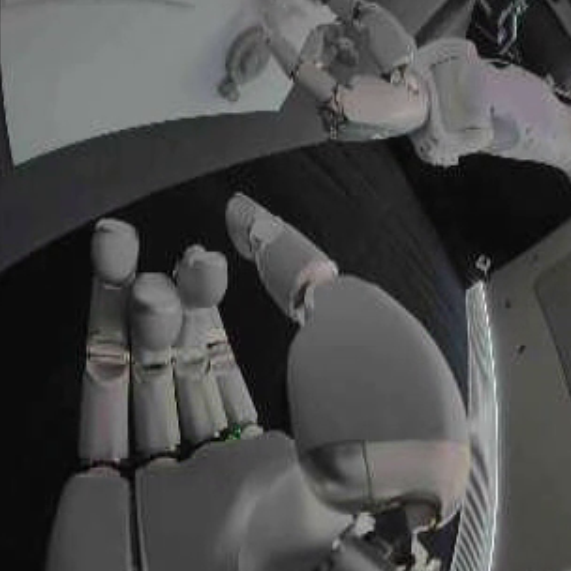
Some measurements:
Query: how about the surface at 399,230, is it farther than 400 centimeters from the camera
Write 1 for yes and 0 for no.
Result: 0
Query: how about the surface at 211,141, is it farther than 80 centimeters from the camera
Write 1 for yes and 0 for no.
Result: 0
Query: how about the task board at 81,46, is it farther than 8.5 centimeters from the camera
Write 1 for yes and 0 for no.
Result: 1
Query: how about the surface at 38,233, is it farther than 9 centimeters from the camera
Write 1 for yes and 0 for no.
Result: 1
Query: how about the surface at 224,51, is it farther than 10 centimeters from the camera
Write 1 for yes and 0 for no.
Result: 1
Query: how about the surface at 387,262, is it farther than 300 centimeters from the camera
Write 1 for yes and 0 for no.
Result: 0
